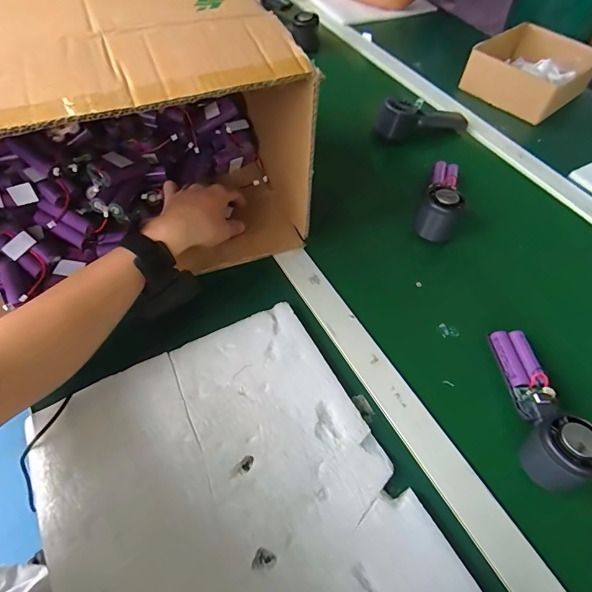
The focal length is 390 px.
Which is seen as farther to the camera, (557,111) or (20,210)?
(557,111)

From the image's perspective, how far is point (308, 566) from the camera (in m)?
0.308

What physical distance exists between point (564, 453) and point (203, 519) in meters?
0.309

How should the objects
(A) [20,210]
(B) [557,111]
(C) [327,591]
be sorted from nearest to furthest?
(C) [327,591] < (A) [20,210] < (B) [557,111]

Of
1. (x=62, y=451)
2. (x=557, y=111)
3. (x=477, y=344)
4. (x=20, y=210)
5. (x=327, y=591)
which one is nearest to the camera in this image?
(x=327, y=591)

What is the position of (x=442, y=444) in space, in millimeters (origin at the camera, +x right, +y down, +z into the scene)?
(138, 139, 364)

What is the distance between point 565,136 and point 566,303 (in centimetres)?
32.0

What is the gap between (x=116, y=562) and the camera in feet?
0.983

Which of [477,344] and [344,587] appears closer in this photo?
[344,587]

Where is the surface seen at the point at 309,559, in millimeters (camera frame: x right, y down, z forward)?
(11, 212, 310)

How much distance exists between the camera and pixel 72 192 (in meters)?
0.455

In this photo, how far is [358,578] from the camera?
0.997 feet

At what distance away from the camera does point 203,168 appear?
0.565 meters

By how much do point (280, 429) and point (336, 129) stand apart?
32.28 inches

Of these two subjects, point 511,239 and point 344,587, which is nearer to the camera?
point 344,587

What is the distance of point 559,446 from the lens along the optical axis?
332 mm

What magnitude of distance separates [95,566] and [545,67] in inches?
41.86

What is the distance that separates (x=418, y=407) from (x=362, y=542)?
0.446 ft

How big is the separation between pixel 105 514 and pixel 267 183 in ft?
1.419

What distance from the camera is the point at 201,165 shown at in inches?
22.11

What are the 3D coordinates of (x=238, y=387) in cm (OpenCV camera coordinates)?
(-5.7, 9.2, 38.8)

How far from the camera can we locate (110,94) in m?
0.302

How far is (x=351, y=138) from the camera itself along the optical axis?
0.959 metres
